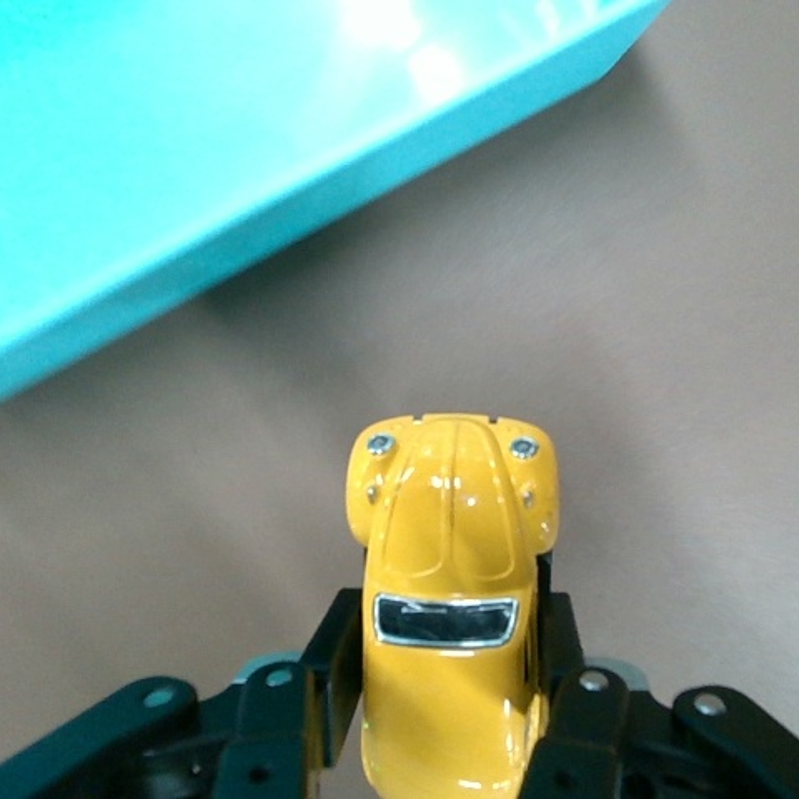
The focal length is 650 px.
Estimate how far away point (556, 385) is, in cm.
27.9
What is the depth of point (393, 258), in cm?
26.9
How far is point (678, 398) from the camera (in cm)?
28.0
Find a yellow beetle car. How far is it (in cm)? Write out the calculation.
Pixel: (451, 491)
Edges: (363, 606), (536, 606)
Size in pixels = 536 - 363 = 173 px
True size ≈ 3.5 cm
Depth = focal length × true size / size in pixels = 650 × 3.5 / 173 = 13.2 cm
